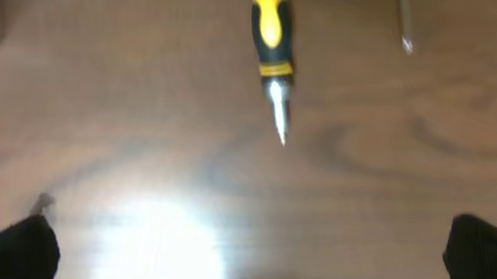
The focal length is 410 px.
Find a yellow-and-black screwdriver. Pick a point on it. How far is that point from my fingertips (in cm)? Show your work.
Where the fingertips would meet: at (247, 248), depth ~ 9.5 cm
Yellow-and-black screwdriver: at (272, 27), depth ~ 29.1 cm
Forward = object depth - fingertip depth = 29.1 - 9.5 = 19.6 cm
Right of the fingertips ~ 1.8 cm
Down from the fingertips ~ -8.6 cm
Straight-line distance = sqrt(forward**2 + right**2 + down**2) = sqrt(19.6**2 + 1.8**2 + (-8.6)**2) = 21.5 cm
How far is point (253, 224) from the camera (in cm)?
32.2
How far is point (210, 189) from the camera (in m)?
0.322
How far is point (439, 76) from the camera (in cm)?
32.2
